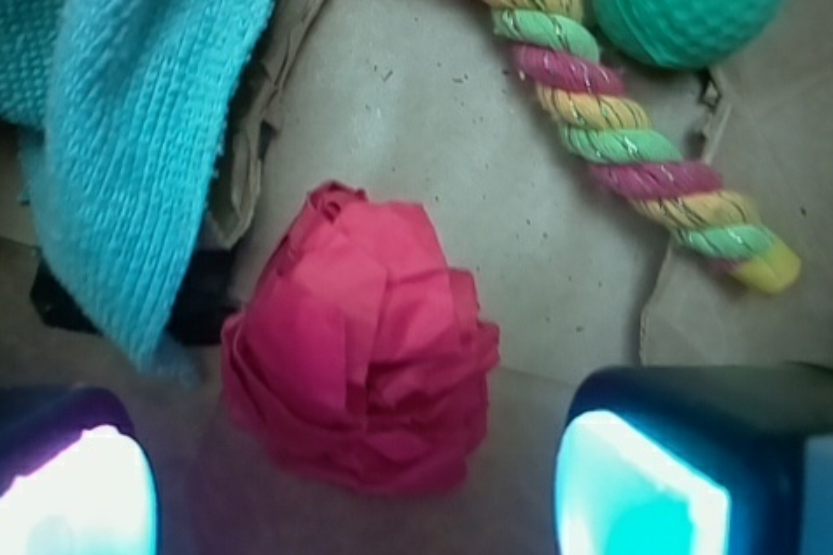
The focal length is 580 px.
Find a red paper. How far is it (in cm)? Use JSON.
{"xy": [361, 352], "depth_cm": 9.9}
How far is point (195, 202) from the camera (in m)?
0.098
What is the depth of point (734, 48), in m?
0.115
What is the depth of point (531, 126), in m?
0.145
